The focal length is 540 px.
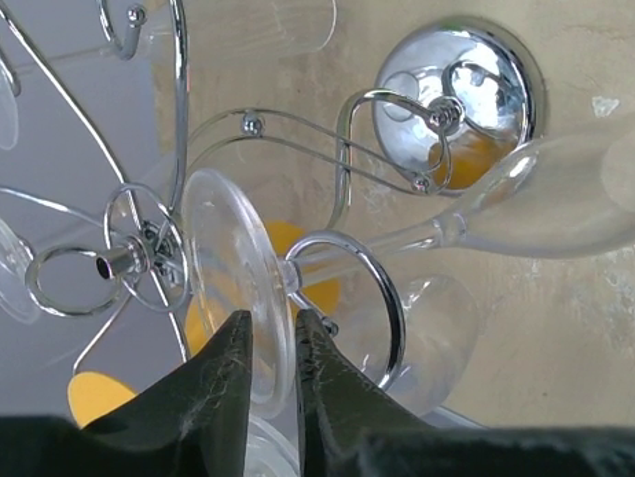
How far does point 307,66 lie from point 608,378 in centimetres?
39.6

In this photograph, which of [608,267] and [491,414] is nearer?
[608,267]

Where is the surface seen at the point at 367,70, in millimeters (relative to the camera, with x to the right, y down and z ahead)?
(46, -155, 493)

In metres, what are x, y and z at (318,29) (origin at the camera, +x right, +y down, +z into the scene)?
(0.001, -0.200, 0.509)

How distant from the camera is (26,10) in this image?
0.558 meters

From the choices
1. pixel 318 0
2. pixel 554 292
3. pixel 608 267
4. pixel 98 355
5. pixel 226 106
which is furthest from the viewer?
pixel 98 355

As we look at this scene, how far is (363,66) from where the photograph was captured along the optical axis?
0.493 meters

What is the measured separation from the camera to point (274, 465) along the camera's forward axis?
20.0 cm

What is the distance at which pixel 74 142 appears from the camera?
0.646 m

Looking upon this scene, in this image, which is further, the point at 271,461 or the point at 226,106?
the point at 226,106

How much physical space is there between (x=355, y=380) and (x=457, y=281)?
17.39 inches

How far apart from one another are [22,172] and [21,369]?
0.845 ft

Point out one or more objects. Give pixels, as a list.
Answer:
- clear wine glass (220, 254)

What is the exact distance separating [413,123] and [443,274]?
0.154 meters

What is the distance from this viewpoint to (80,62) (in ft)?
2.036

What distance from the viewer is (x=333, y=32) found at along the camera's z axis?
500 millimetres

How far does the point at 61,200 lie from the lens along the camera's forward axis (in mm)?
653

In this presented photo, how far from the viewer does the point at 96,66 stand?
2.091ft
